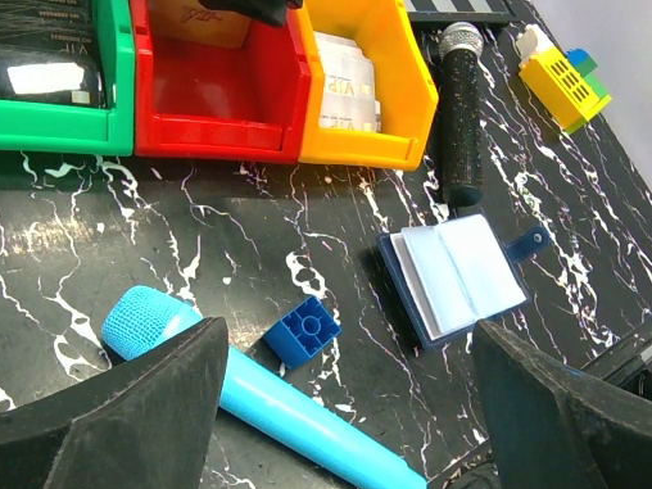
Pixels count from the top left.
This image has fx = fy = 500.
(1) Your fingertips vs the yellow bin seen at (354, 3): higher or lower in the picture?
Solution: In the picture, the fingertips appear lower than the yellow bin seen at (354, 3).
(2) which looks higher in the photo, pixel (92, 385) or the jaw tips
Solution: In the photo, the jaw tips appear higher than pixel (92, 385).
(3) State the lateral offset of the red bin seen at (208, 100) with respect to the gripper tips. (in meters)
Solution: Should be 0.119 meters to the left.
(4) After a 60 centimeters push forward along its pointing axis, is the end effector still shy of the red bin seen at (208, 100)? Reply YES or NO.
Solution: NO.
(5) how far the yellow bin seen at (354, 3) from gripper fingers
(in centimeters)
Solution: 41.8 centimeters away.
